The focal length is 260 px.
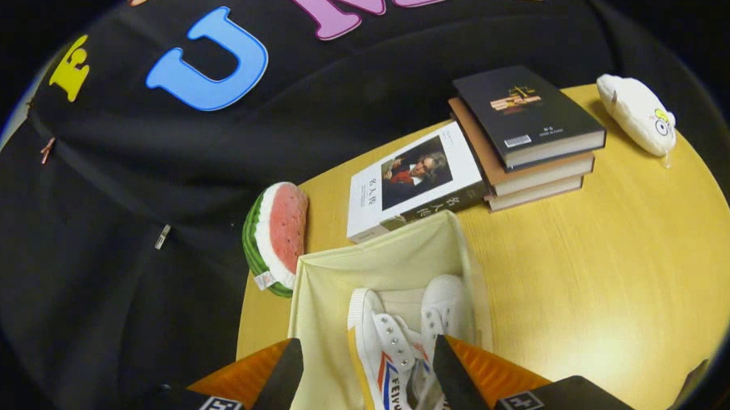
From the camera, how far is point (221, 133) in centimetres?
68.8

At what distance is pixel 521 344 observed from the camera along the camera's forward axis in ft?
0.798

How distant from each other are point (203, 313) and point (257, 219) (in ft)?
2.204

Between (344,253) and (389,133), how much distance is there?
0.561 m

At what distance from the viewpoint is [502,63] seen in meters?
0.542

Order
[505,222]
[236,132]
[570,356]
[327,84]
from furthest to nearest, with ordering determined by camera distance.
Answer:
1. [236,132]
2. [327,84]
3. [505,222]
4. [570,356]

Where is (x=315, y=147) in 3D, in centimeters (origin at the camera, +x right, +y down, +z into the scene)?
(-14.7, -20.2, 77.3)

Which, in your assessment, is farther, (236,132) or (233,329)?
(233,329)

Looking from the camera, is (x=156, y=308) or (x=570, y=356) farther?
(x=156, y=308)

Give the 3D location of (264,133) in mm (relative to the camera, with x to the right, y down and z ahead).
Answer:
(-292, -248, 715)

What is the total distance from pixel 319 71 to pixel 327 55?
0.182 ft

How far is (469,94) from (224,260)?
111.0cm

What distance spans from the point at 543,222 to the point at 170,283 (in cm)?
117.3

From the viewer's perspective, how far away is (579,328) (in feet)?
0.682

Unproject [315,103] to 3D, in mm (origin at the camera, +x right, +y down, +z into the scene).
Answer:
(-132, -322, 663)

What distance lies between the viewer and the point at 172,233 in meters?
0.890

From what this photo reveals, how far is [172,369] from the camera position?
583 mm

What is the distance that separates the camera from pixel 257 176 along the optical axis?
0.821 metres

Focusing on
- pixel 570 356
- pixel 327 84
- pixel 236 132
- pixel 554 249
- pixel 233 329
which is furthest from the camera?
pixel 233 329

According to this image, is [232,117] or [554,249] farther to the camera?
[232,117]

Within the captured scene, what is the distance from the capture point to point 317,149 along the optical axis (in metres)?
0.779

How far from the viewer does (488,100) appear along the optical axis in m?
0.383

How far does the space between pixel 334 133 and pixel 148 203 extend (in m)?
0.792
